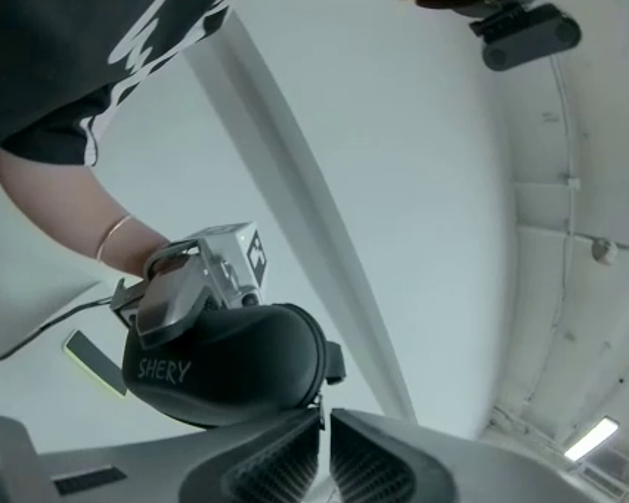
Q1. the point at (x=387, y=124) further than 160 centimeters from cam
Write 1 for yes and 0 for no.
A1. 0

Q2. Looking at this photo, is the point at (x=296, y=198) farther from the camera than the point at (x=521, y=185)? Write 1 for yes and 0 for no.
A2. 0

Q3. Determine the additional camera distance of the point at (x=513, y=207) over the point at (x=431, y=279). Round it.
A3. around 42 centimeters

Q4. Tell me the distance between the point at (x=513, y=207) and the point at (x=521, y=185). Round it.
A4. around 20 centimeters

Q5. What's the camera depth reading for the point at (x=455, y=357)? Round it.
A5. around 130 centimeters

